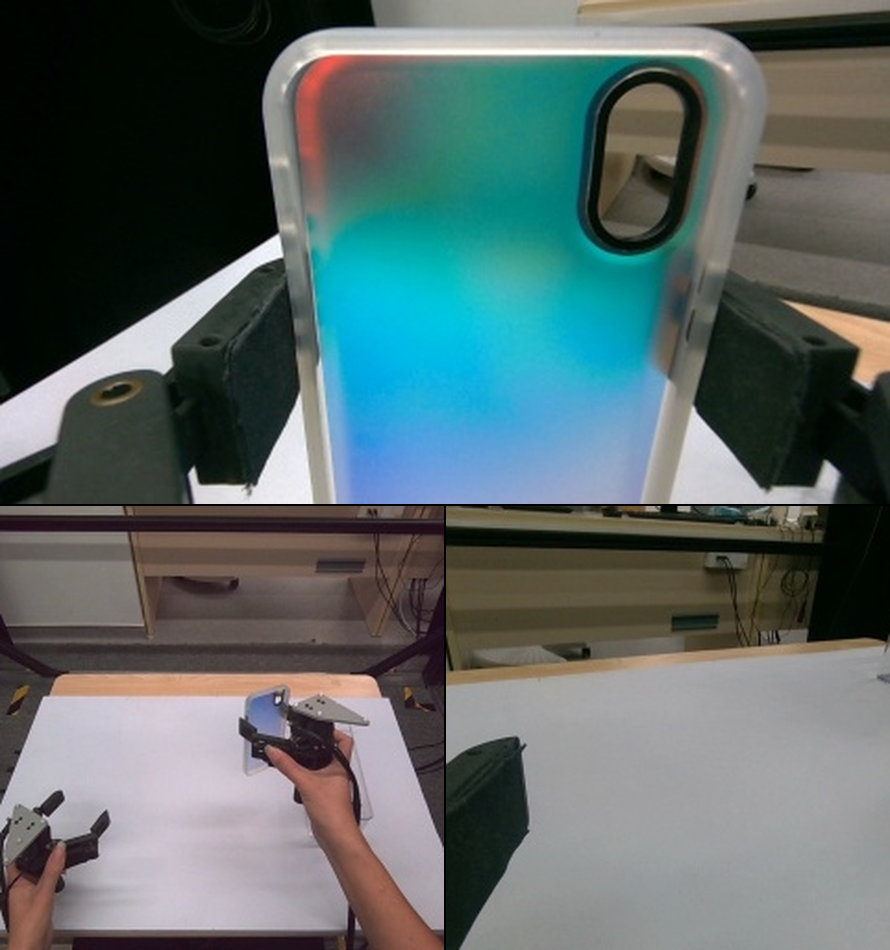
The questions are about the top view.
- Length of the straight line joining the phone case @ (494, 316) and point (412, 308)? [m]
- 0.015 meters
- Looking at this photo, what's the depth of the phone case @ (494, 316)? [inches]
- 3.3 inches
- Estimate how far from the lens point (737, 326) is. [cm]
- 7.6 centimeters
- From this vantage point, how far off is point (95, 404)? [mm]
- 61 millimeters
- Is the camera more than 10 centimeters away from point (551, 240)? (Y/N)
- N
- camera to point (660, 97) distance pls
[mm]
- 1251 millimeters
